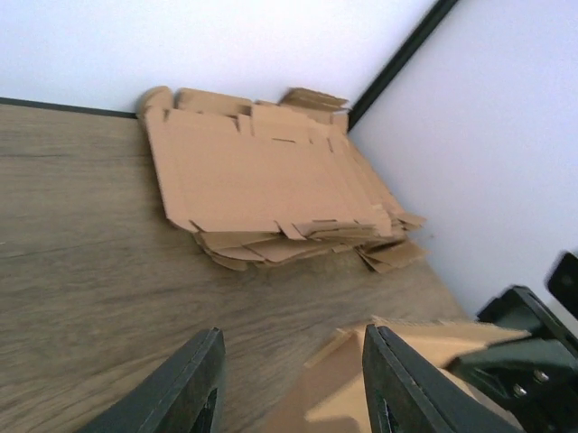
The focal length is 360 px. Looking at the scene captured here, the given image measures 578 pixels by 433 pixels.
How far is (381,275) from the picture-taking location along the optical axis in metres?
0.652

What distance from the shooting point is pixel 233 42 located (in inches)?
22.88

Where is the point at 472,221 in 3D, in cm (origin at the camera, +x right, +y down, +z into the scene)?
(38.8, 0.4, 75.7)

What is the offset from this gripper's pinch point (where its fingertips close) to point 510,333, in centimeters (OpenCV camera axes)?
(15.2, 4.5, 15.1)

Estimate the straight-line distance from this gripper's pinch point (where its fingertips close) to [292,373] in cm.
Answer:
36.0

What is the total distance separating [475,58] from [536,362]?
2.275 ft

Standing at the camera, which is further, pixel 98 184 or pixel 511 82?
pixel 511 82

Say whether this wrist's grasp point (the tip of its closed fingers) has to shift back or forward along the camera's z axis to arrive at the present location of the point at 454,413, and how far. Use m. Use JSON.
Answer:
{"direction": "back", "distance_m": 0.041}

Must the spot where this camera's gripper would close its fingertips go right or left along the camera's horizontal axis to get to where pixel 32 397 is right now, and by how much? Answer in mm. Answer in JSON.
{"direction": "left", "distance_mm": 209}

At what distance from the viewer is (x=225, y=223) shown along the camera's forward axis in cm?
47.6

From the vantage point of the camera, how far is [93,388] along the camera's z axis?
1.002 feet

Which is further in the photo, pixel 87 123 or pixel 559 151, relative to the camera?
pixel 559 151

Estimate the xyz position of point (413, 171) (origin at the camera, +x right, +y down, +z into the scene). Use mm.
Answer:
(288, -114, 844)

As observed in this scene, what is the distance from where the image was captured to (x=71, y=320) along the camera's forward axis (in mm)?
329

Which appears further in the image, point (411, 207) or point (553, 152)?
point (411, 207)

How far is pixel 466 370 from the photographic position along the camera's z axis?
0.241 metres

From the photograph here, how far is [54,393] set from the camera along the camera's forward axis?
11.36 inches

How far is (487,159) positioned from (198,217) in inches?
23.83

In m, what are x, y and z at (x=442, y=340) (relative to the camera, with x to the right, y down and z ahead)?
(0.092, 0.074, 0.216)

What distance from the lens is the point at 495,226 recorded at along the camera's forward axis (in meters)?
0.727

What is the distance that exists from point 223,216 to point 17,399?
28.3 centimetres

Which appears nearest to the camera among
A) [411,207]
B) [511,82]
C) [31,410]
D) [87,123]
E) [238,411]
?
[31,410]

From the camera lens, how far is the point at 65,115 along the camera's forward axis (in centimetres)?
48.5

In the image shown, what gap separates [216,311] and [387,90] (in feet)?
2.313

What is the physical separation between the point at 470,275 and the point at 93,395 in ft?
2.390

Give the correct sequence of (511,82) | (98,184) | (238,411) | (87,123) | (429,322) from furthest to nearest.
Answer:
(511,82)
(429,322)
(87,123)
(98,184)
(238,411)

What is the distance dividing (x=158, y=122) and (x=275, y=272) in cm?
28.9
